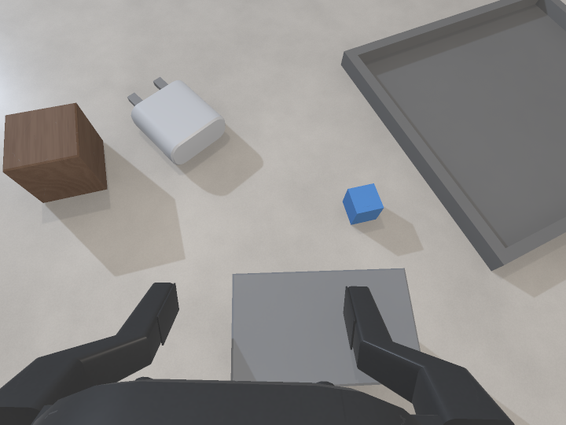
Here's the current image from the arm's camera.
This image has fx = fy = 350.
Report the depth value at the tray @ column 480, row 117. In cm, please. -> 26.7
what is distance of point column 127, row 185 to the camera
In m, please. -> 0.235
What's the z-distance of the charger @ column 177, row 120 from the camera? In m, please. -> 0.232
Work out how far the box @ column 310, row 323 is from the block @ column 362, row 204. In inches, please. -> 4.0
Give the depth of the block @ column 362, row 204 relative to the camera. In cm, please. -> 21.6
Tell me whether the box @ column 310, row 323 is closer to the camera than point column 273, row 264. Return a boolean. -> True
